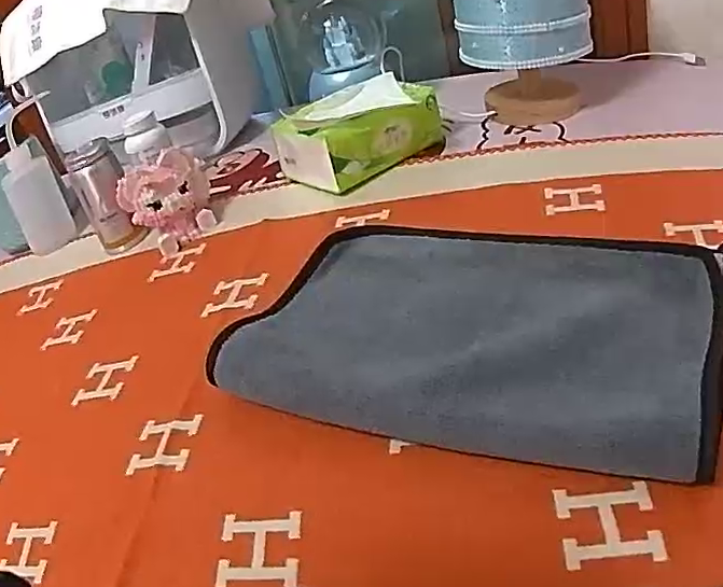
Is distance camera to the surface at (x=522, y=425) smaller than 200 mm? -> nope
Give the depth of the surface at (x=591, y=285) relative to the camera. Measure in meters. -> 0.39 m
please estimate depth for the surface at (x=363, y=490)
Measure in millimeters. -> 324 mm
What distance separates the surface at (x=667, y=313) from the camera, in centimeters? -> 35 cm
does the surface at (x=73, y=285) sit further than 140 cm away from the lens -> nope
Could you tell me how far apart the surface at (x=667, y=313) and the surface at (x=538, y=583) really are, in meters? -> 0.18 m
